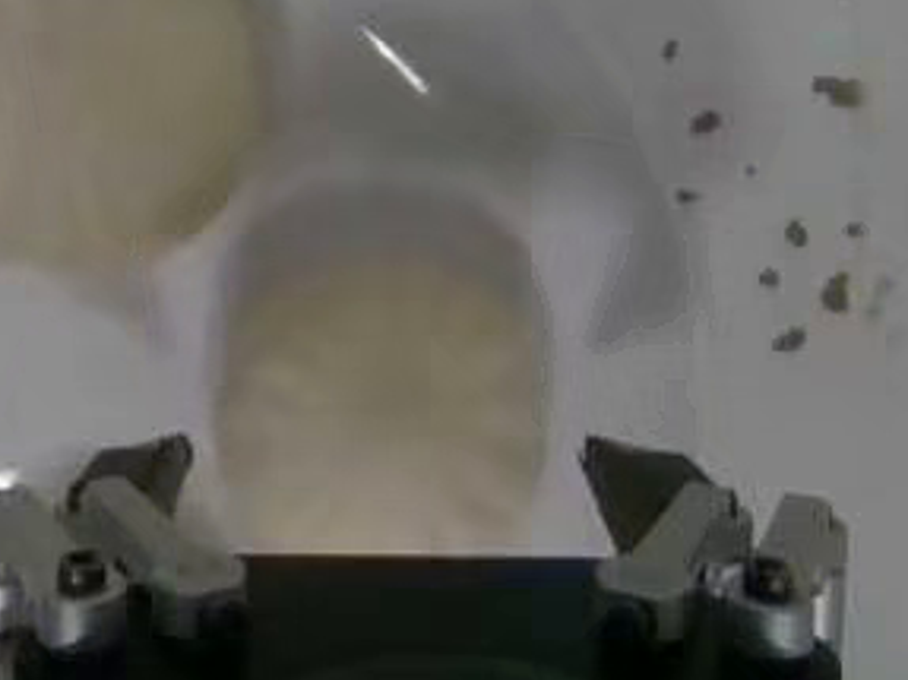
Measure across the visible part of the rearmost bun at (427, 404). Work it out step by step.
Real size: about 8.2 cm
Edge pixels: (219, 404), (542, 404)
Size in the image = 542 - 219 = 323 px
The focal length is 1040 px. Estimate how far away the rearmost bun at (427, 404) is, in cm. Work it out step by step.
Distance = focal length * real size / size in the image = 1040 * 8.2 / 323 = 26.4 cm
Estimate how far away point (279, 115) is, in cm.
25.7
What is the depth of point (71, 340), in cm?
25.4
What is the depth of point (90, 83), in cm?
25.2
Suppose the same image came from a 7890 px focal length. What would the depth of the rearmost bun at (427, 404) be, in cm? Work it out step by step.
Distance = focal length * real size / size in the image = 7890 * 8.2 / 323 = 200.3 cm
